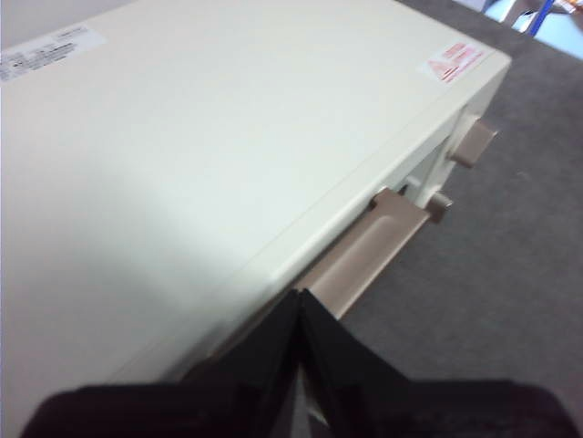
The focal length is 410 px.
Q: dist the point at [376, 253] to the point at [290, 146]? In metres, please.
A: Approximately 0.069 metres.
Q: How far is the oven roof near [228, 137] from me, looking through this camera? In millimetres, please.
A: Approximately 211 millimetres.
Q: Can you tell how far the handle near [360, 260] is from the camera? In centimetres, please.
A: Approximately 19.2 centimetres.
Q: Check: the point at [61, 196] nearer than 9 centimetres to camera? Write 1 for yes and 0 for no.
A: 0
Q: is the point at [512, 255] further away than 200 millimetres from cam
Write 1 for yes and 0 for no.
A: 1
